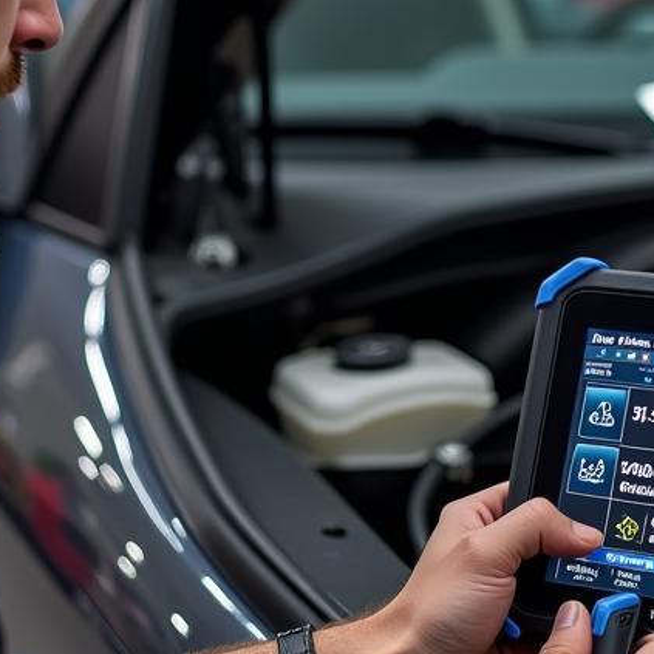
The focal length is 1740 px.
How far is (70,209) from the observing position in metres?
2.00

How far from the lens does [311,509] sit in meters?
1.43

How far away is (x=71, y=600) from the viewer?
1566 mm

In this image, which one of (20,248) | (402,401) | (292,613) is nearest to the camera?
(292,613)

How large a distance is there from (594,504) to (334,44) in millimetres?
1705

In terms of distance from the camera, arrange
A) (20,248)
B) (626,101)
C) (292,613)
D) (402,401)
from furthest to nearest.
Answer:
(626,101) > (20,248) > (402,401) > (292,613)

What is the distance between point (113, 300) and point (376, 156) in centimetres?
71

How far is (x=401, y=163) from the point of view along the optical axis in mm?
2309

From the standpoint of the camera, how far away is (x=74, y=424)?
161cm

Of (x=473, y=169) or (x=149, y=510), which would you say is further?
(x=473, y=169)

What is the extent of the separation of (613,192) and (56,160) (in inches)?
26.0

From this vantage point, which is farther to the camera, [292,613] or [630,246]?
[630,246]

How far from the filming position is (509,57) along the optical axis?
8.63 ft

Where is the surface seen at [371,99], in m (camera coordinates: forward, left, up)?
(2.60, -0.07, 0.34)

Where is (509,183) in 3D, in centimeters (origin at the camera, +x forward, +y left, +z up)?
(208, -22, 17)

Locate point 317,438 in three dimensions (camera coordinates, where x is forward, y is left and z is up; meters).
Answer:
(1.68, 0.01, -0.11)

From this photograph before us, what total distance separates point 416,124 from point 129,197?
62 centimetres

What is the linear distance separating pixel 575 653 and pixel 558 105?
154 centimetres

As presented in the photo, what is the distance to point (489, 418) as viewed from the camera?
5.54 feet

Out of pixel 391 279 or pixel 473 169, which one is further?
pixel 473 169

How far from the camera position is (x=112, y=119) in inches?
76.1

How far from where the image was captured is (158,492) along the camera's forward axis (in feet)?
4.71

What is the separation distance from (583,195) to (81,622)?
0.75 m
